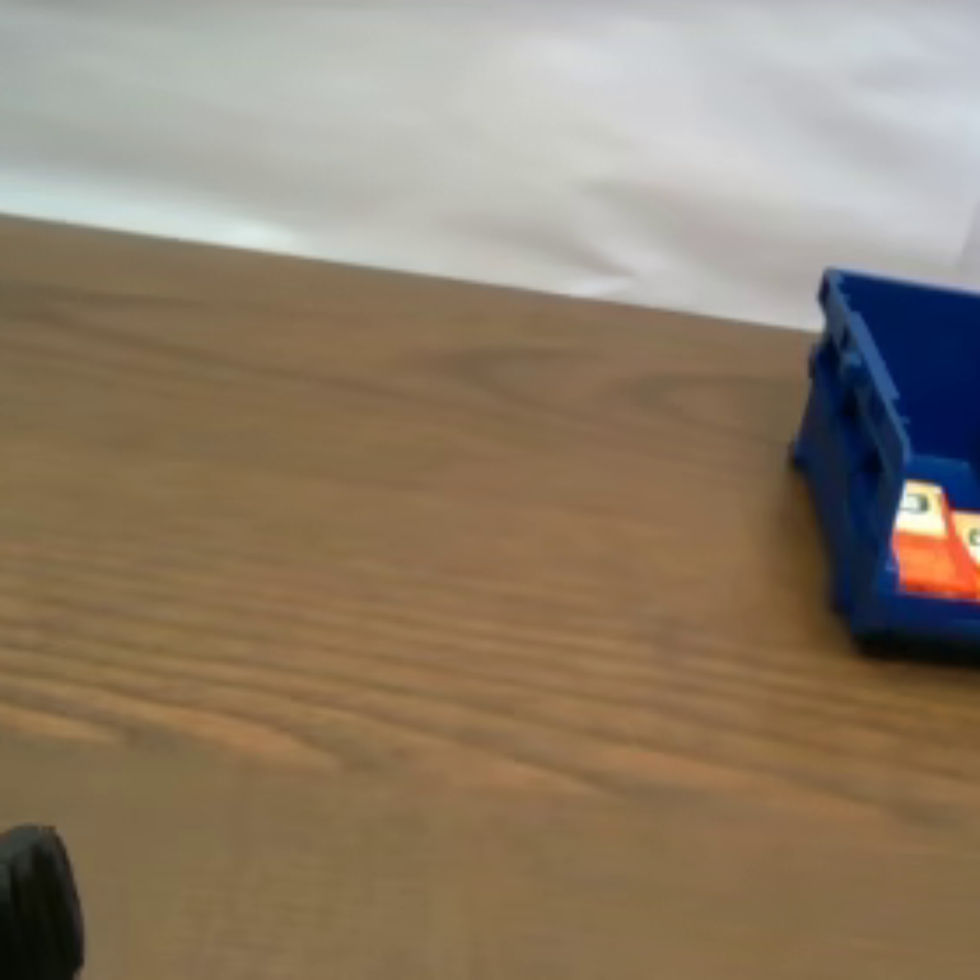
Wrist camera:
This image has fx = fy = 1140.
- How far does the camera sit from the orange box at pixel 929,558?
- The z-distance from the camera to the orange box at pixel 929,558 is 0.391 m.
